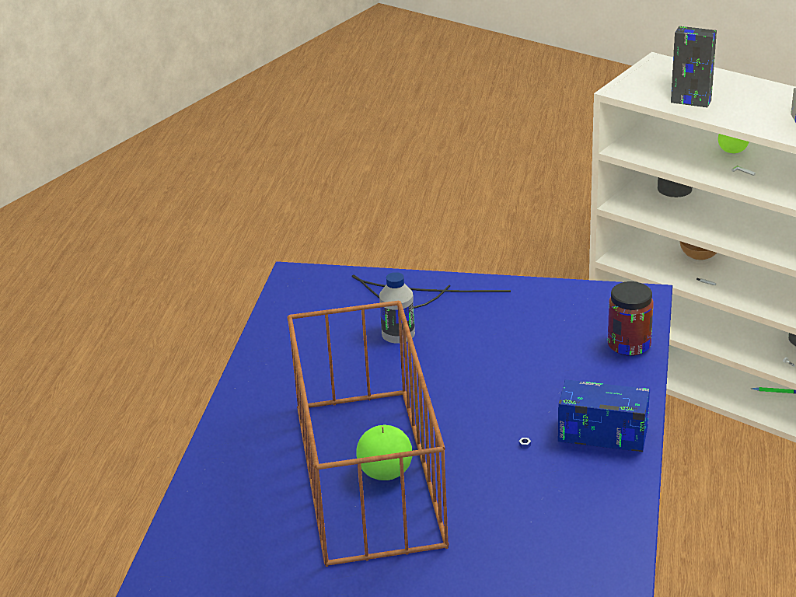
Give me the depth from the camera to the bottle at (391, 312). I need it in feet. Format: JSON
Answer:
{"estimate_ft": 8.1}
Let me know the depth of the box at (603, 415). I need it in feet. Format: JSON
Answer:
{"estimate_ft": 7.3}
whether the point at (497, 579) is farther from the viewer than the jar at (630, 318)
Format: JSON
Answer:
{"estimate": false}
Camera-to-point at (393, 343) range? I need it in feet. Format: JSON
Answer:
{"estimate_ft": 8.2}
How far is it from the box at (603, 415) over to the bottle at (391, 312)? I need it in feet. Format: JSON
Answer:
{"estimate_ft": 1.4}
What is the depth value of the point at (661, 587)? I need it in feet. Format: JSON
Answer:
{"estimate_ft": 10.8}
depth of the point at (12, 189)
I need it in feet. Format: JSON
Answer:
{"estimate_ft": 16.1}
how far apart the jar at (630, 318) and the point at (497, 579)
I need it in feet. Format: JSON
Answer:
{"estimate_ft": 1.9}
